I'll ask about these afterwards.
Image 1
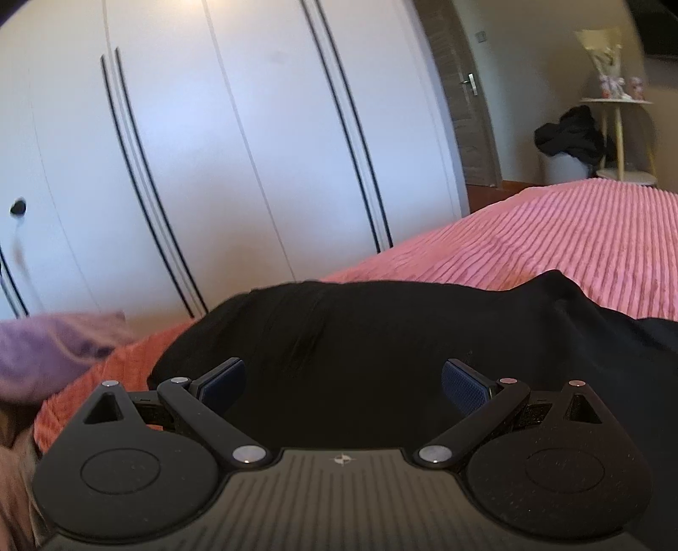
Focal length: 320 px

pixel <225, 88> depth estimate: 101 cm.
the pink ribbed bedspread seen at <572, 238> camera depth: 34 cm.
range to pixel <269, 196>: 121 cm.
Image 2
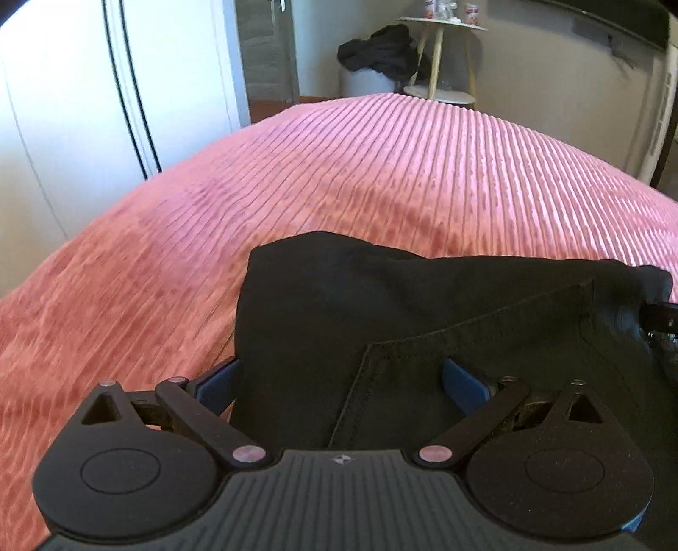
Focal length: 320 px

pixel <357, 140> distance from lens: 36 cm.
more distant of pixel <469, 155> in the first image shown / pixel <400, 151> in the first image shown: Pixel <469, 155> in the first image shown.
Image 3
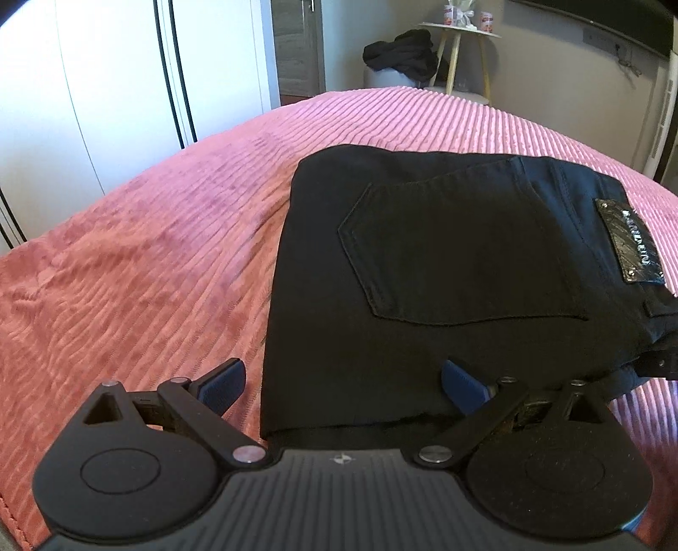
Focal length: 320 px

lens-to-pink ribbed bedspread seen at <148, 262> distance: 23 cm.
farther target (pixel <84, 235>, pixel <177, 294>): Pixel <84, 235>.
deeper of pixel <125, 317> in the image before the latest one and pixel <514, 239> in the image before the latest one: Pixel <514, 239> in the image before the latest one.
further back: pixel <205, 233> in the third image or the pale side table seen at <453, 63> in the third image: The pale side table seen at <453, 63> in the third image.
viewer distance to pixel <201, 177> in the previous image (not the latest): 32 cm.
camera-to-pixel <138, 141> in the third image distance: 99 cm.
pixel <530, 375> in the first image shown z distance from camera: 18 cm.
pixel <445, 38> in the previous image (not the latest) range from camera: 139 cm.
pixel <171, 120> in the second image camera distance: 100 cm.
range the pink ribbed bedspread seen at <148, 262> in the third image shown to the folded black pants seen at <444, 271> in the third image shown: 23 cm.
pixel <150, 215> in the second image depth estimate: 27 cm.
